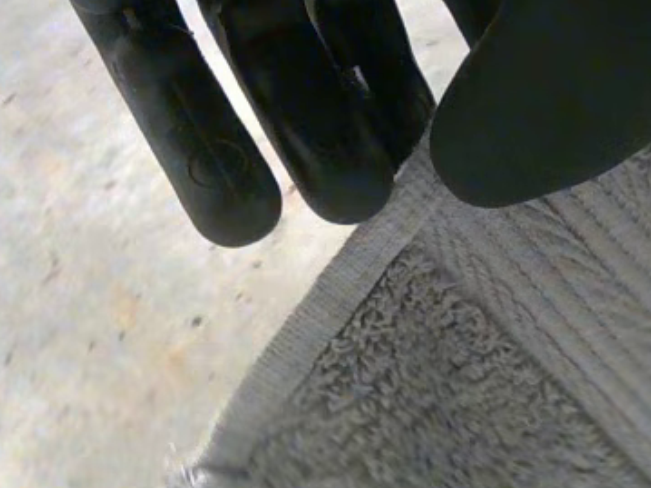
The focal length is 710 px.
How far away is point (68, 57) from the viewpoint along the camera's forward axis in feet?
2.27

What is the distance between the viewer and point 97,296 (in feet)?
2.01

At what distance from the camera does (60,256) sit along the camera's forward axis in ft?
2.06

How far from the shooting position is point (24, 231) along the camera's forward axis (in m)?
0.64

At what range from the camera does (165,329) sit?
593mm

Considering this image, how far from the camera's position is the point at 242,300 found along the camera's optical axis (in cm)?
59.0

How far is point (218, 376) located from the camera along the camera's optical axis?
1.887ft

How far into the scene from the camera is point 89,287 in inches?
24.24

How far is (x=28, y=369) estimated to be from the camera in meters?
0.60

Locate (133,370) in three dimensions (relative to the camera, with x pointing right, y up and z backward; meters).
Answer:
(-0.149, -0.100, -0.588)
